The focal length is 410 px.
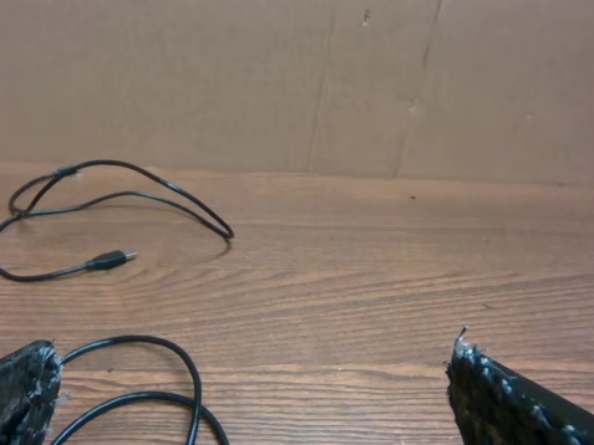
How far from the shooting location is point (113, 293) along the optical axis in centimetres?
34.4

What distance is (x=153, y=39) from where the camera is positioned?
513 millimetres

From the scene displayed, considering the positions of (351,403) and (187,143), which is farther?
(187,143)

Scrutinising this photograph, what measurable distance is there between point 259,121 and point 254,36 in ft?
0.37

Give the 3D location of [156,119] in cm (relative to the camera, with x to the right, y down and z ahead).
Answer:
(-20.1, -14.7, 56.1)

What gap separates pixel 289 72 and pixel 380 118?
156 mm

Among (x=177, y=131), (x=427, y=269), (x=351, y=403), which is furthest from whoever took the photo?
(x=177, y=131)

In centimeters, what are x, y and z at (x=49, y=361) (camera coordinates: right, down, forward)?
(-5.6, 3.1, 8.6)

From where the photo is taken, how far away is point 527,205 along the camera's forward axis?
639 millimetres

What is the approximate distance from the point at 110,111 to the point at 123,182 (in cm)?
10.5

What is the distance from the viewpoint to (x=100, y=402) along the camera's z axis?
0.26 meters

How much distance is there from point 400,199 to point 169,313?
0.38m

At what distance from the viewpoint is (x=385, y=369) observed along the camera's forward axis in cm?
31.8

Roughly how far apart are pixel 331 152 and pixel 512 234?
0.888 ft

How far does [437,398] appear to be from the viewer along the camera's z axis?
303 millimetres

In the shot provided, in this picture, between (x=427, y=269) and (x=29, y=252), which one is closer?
(x=29, y=252)

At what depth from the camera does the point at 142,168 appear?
22.87 inches

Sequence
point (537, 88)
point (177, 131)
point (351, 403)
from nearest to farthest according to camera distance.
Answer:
point (351, 403), point (177, 131), point (537, 88)

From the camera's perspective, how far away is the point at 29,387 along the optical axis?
7.8 centimetres

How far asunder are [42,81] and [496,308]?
60.5 cm

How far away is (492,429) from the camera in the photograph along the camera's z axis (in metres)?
0.08

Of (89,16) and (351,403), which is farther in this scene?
(89,16)

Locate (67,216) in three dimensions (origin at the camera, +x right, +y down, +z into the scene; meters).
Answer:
(-0.263, -0.006, 0.440)
